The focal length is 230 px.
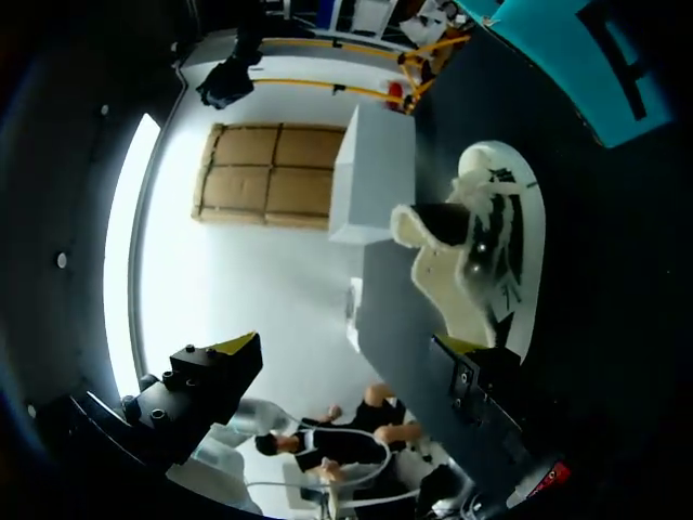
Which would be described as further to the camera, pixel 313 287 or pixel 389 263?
pixel 313 287

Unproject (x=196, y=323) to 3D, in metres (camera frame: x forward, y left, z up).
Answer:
(1.431, 1.145, -0.506)

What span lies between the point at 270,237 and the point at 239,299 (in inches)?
19.79

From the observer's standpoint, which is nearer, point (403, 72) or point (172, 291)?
point (172, 291)

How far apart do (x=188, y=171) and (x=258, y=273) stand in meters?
1.059

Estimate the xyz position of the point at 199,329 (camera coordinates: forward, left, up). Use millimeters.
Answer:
(1433, 1121, -556)

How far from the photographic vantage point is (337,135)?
157.1 cm

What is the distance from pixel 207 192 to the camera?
4.653ft

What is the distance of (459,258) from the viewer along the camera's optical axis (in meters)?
0.155

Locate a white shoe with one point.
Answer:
(482, 254)

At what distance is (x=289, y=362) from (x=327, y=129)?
1.793m

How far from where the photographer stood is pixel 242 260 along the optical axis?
1536 mm

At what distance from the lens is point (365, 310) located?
0.768 meters

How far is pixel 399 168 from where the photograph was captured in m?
0.452

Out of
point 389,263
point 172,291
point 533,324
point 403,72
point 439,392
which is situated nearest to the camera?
point 533,324

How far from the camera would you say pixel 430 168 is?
1.297 feet

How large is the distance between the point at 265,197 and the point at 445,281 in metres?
1.491

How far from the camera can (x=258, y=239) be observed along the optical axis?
5.134 feet
